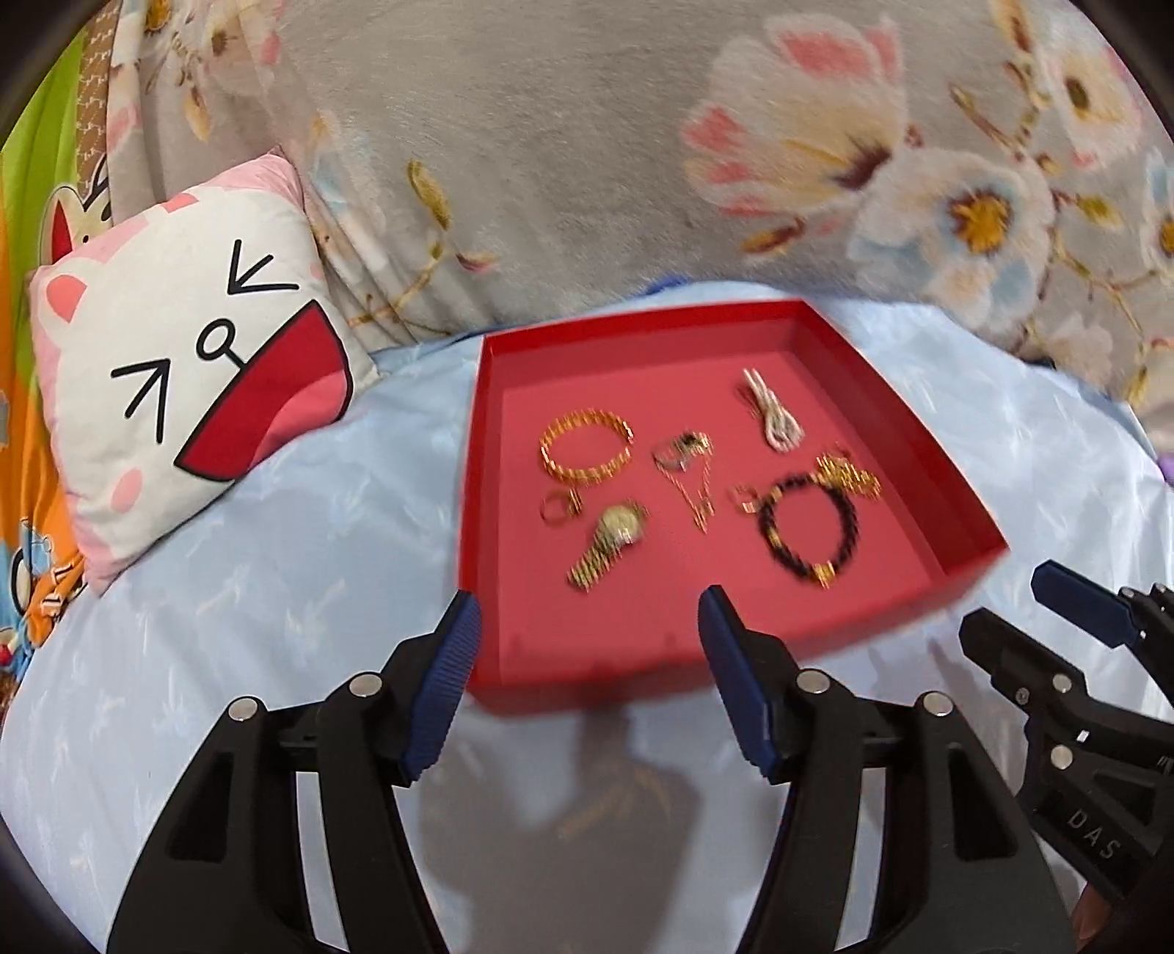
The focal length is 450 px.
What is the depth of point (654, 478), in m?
0.26
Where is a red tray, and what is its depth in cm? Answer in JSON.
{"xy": [556, 647], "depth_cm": 19.2}
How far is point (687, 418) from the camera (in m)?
0.29
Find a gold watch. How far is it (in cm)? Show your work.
Pixel: (621, 525)
Endpoints: (568, 579), (641, 505)
Apparent size = √((641 - 568)² + (579 - 505)²) = 104 px
Physical size ≈ 5.2 cm
Depth = focal length · physical size / apparent size = 450 · 5.2 / 104 = 22.5 cm
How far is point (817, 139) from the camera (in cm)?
22.8
